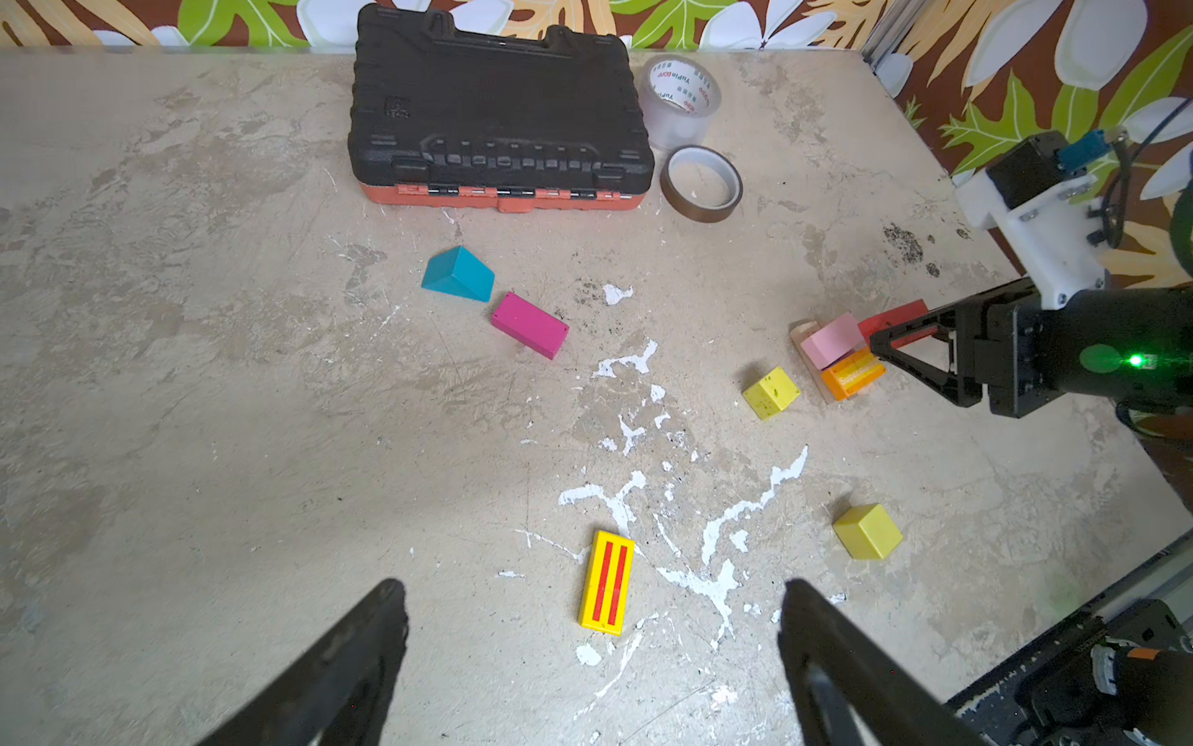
sensor-to-black tool case seen at (x=516, y=117) distance: 37.6cm
width (the yellow-green cube seen at (x=867, y=532)): 4.0cm
